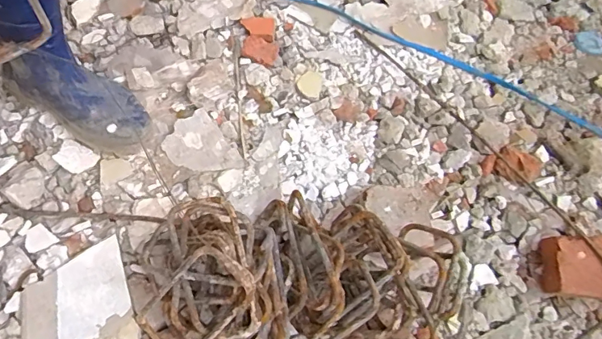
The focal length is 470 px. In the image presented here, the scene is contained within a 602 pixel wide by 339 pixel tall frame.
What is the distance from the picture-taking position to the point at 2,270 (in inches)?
22.48

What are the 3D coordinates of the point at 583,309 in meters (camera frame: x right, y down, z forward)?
(0.386, 0.193, 0.712)

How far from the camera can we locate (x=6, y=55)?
0.435 meters

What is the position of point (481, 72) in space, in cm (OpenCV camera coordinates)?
(30.9, -17.1, 85.3)

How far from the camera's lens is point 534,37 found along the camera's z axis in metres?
0.923

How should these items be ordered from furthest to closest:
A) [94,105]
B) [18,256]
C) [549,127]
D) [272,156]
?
1. [549,127]
2. [272,156]
3. [94,105]
4. [18,256]

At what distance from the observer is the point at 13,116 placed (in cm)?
68.1

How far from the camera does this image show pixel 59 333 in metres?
0.537

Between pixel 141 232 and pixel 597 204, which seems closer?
pixel 141 232

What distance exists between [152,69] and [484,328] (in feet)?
2.022

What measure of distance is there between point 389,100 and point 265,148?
0.240m

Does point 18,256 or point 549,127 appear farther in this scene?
point 549,127

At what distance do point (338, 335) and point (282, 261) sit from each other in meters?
0.102

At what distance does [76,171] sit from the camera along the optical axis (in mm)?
659

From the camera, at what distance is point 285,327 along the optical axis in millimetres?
507

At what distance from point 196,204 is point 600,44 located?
0.839 meters

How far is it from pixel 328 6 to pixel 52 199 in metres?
0.591

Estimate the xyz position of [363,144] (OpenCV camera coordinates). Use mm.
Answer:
(97, -41, 767)

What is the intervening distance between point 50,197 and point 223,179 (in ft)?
0.840

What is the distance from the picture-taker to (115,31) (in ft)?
2.559

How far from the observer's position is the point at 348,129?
2.532ft

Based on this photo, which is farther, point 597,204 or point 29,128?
point 597,204

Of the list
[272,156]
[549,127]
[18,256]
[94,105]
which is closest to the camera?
[18,256]
